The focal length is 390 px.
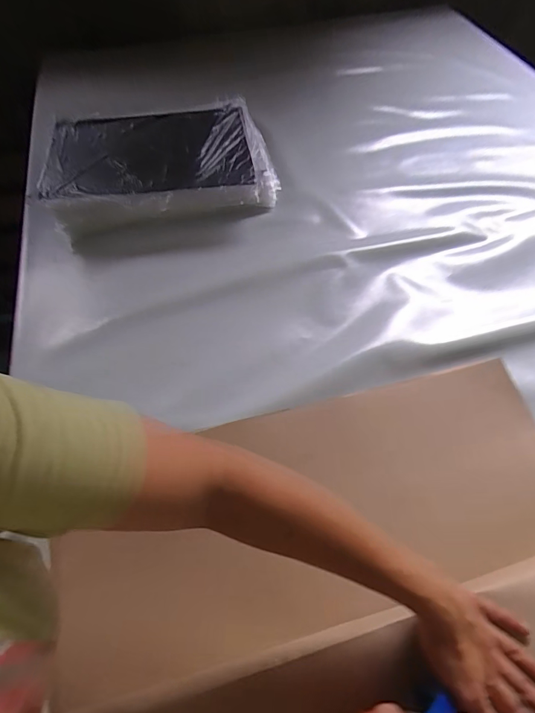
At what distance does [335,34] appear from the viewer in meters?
1.023

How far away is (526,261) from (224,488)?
2.196ft

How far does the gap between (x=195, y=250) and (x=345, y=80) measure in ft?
2.217

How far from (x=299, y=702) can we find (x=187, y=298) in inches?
20.48

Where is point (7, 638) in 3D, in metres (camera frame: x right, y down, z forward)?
(-0.143, 0.156, 0.216)

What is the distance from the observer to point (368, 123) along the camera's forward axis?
920 millimetres

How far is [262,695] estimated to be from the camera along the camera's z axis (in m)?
0.328

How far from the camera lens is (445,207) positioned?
72.9 cm

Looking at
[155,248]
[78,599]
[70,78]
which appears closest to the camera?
[78,599]

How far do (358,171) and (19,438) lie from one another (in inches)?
30.97

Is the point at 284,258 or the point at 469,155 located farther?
the point at 469,155

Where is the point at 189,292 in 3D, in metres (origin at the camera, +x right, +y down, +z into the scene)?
(-0.129, -0.105, 0.648)

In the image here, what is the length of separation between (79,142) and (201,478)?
0.738 metres

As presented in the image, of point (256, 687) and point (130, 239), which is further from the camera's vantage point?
point (130, 239)

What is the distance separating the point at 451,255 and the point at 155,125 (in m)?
0.614

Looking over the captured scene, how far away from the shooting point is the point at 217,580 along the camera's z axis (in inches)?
18.26

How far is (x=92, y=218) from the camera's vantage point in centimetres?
66.3

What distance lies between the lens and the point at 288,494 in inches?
11.29

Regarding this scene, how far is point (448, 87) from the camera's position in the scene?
1039 mm

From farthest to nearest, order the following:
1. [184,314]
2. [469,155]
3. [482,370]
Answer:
[469,155] > [184,314] > [482,370]

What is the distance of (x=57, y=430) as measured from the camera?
8.32 inches

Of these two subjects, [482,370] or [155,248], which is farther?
[155,248]

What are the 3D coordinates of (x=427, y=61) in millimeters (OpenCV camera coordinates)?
(403, -743, 985)
